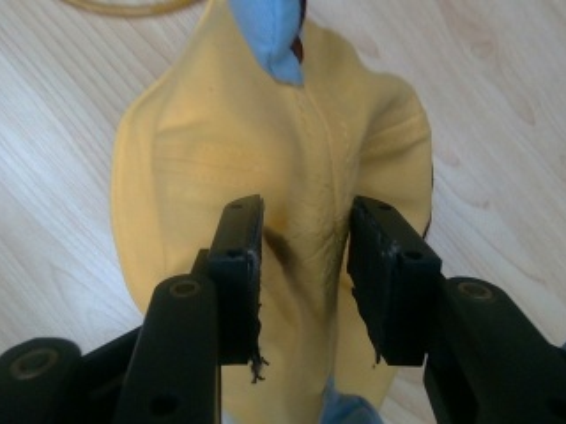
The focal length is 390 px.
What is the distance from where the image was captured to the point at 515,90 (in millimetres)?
249

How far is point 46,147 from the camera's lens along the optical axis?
0.206m

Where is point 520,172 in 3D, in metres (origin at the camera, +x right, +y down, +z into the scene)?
(0.153, -0.026, 0.253)

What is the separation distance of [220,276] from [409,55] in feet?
0.707

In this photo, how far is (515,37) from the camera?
247 millimetres

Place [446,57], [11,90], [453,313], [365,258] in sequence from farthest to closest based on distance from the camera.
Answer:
1. [446,57]
2. [11,90]
3. [365,258]
4. [453,313]

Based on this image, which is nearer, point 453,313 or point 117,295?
point 453,313

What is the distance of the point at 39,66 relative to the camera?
20.3 centimetres

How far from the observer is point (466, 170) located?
0.247 meters

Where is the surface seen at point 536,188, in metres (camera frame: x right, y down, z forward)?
(0.165, -0.016, 0.255)

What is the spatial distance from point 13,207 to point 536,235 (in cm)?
31.9

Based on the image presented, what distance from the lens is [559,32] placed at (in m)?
0.252

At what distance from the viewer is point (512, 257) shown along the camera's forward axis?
0.255 metres

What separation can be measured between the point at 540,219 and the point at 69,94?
0.978ft

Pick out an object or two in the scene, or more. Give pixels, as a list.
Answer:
- yellow hat (275, 168)

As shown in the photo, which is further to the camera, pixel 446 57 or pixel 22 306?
pixel 446 57

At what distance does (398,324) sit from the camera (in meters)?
0.078
